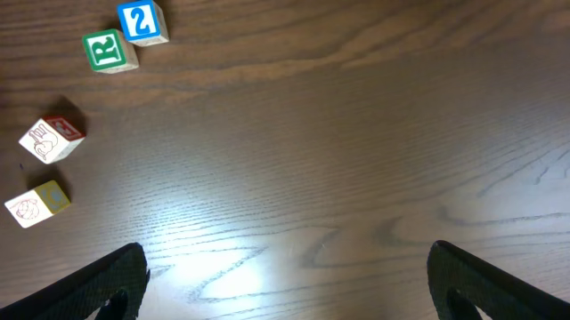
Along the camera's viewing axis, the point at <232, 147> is 12 in out.
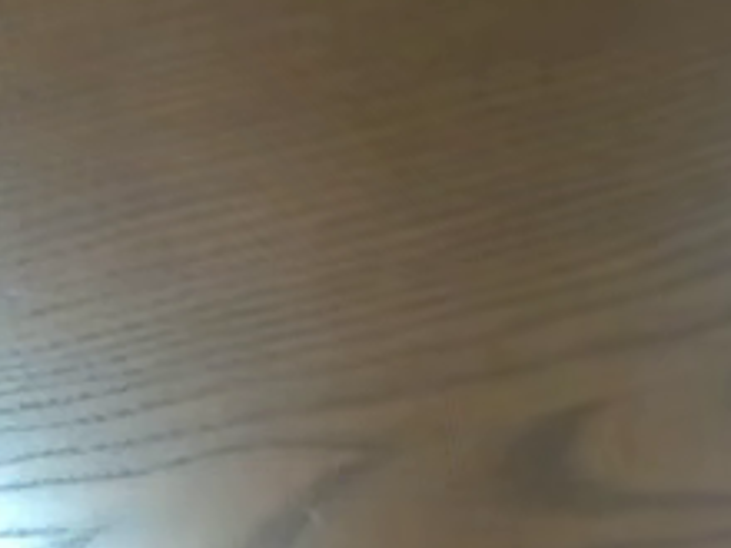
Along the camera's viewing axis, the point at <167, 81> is 12 in out.
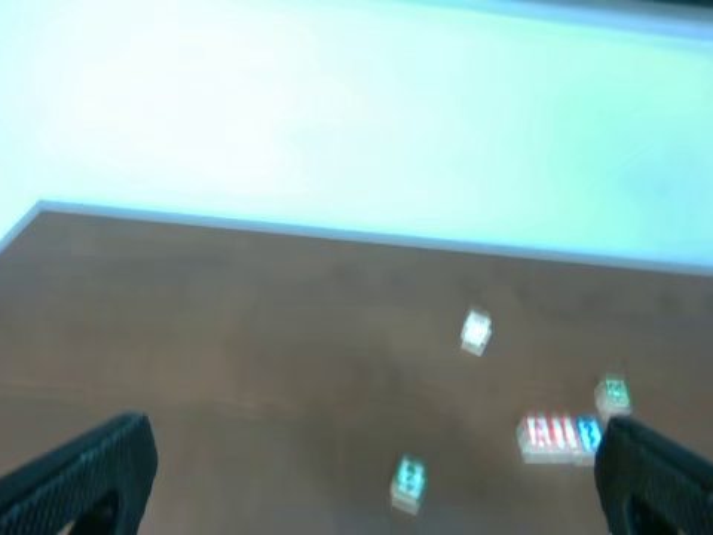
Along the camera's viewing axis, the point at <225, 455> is 21 in out.
